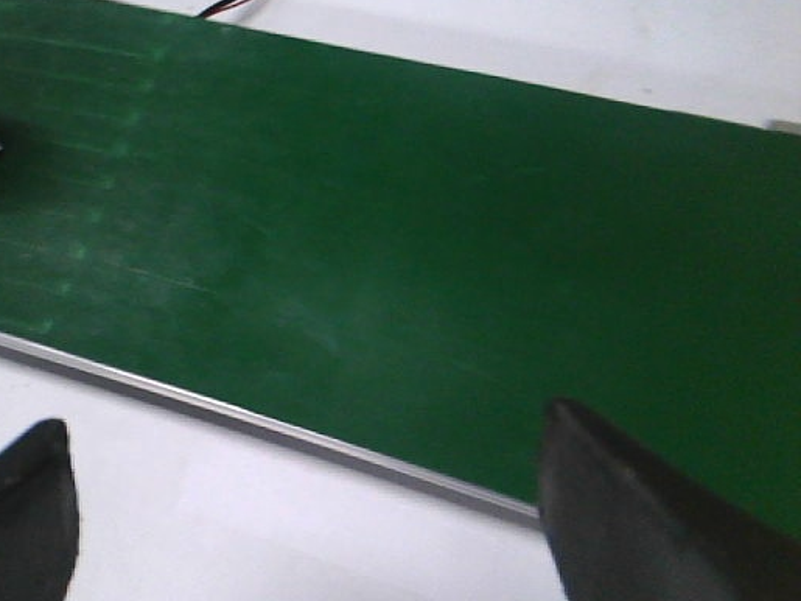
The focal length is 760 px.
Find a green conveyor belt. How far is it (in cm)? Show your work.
Location: (377, 253)
Opposite edges: (269, 414), (340, 50)
Apparent span = √((340 − 269)² + (414 − 50)²) = 371 px
Real span ≈ 14.1 cm
Depth = focal length × real span ÷ apparent span = 760 × 14.1 ÷ 371 = 28.9 cm
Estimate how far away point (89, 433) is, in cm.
32.1
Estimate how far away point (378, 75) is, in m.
0.290
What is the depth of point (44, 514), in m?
0.100
